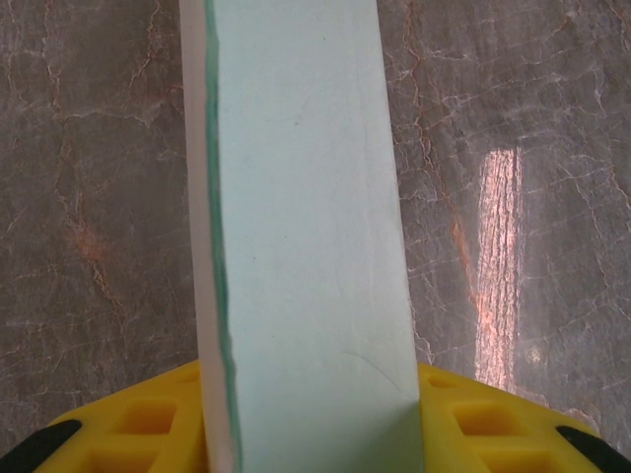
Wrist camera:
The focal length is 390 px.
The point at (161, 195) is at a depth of 18 centimeters.
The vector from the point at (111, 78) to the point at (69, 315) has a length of 11 centimeters.
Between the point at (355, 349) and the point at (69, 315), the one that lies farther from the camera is the point at (69, 315).
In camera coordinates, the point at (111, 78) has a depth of 18 centimeters.
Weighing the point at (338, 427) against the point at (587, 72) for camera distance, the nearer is the point at (338, 427).
